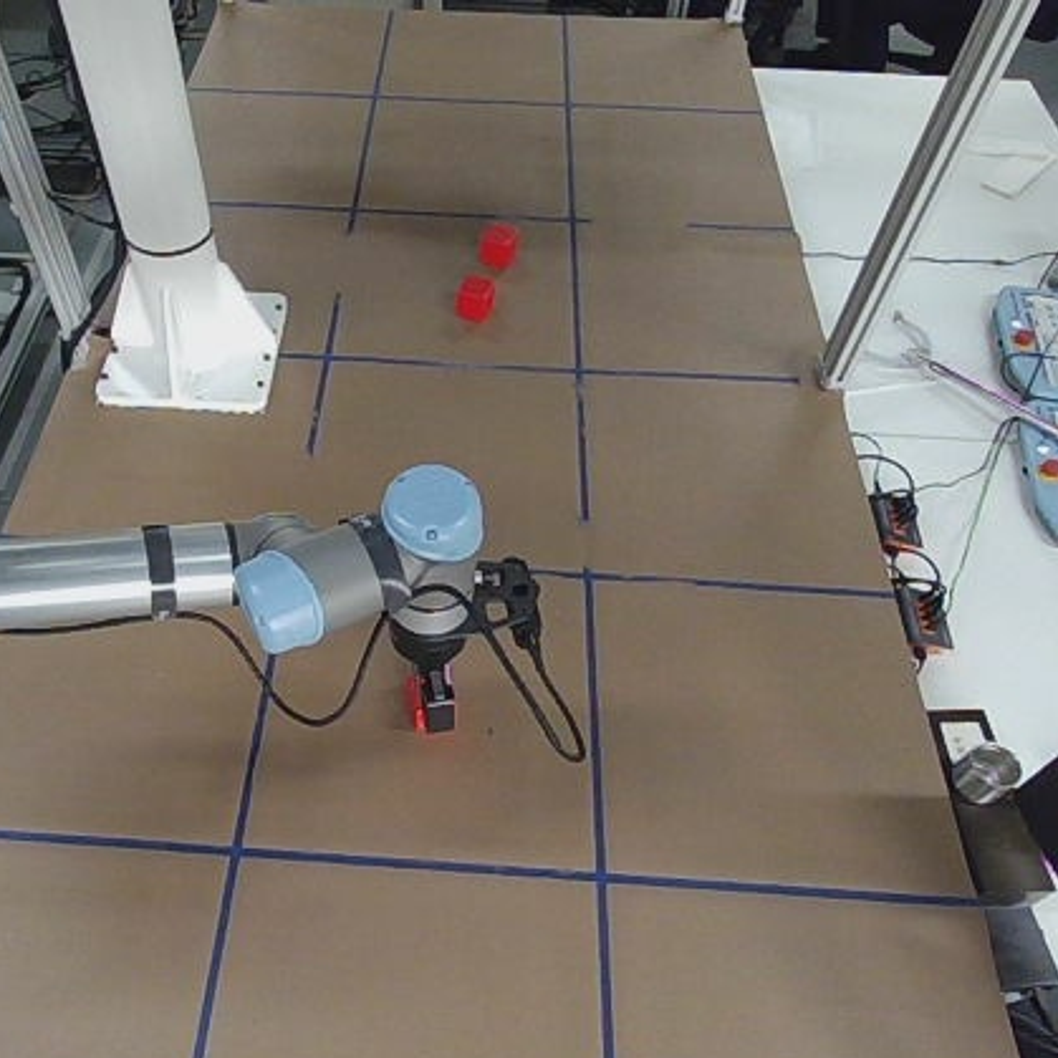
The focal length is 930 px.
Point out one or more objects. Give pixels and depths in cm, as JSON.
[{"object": "metal cup", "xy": [980, 776], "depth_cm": 108.4}, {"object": "aluminium frame post", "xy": [975, 66], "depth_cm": 104.4}, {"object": "reacher grabber stick", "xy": [925, 354], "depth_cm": 164.8}, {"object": "orange connector modules", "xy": [920, 602], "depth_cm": 129.3}]
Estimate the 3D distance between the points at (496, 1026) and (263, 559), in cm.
54.4
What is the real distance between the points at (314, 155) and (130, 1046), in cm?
158.3
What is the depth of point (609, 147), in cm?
185.3
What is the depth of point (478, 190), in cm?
176.5
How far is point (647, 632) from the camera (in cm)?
119.0
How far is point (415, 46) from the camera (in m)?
2.068
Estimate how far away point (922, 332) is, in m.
1.686
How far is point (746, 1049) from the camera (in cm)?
91.1
